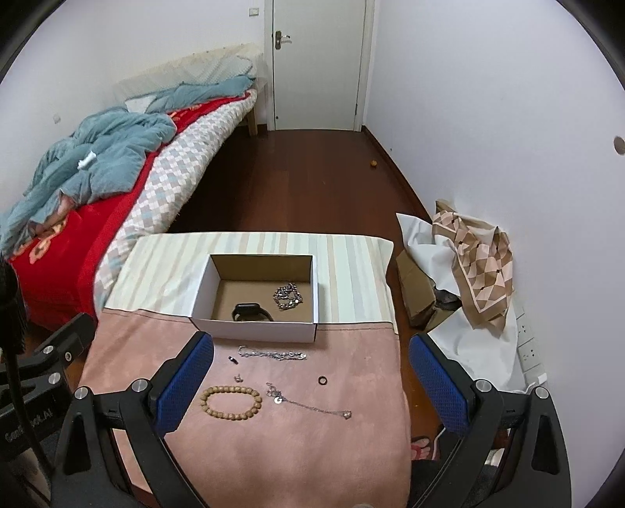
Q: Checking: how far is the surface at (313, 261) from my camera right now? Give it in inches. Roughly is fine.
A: Its depth is about 14 in.
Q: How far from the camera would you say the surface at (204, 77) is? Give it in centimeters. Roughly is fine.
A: 143 cm, roughly.
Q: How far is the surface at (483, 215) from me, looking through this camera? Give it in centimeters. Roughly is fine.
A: The camera is 72 cm from the surface at (483, 215).
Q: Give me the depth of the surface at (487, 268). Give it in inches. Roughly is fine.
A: Close to 24 in.
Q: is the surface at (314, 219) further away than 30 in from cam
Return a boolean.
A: true
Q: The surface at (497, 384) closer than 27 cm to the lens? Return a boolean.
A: false
